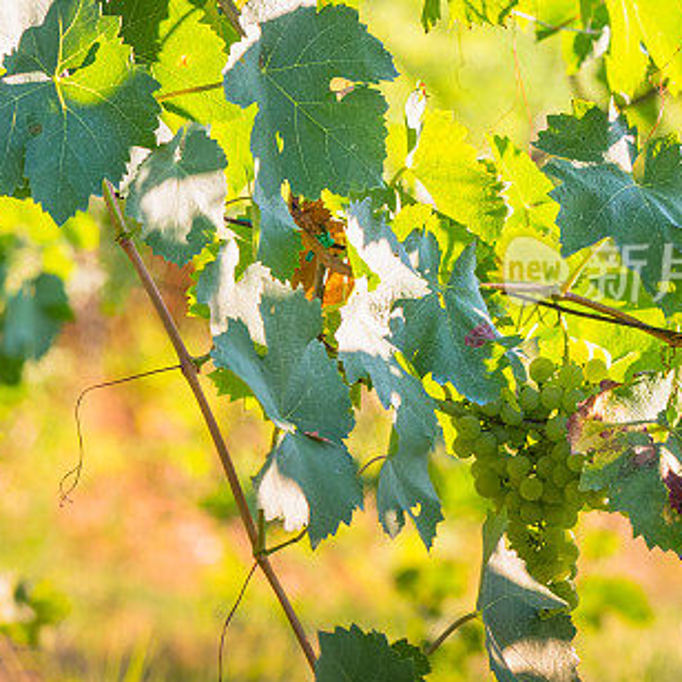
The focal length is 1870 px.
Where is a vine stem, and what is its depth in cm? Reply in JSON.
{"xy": [209, 424], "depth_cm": 87.3}
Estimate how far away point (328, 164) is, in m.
0.82
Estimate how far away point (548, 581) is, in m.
0.90
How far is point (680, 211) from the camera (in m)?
0.89
